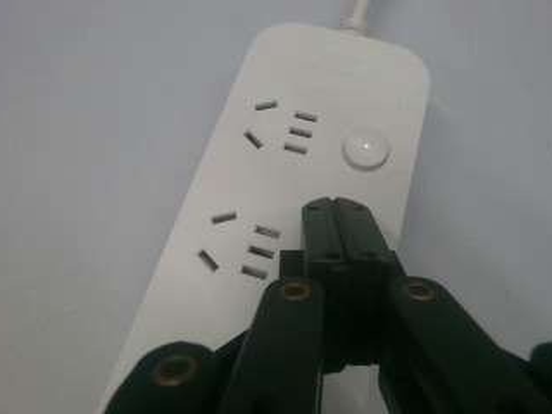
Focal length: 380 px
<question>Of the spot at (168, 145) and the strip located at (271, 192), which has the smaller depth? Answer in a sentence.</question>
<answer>Looking at the spot at (168, 145) and the strip located at (271, 192), the camera sits closer to the strip located at (271, 192).</answer>
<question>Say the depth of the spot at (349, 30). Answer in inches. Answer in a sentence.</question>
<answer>The spot at (349, 30) appears at a camera distance of 5.9in.</answer>
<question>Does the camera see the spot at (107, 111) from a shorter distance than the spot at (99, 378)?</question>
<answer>nope</answer>
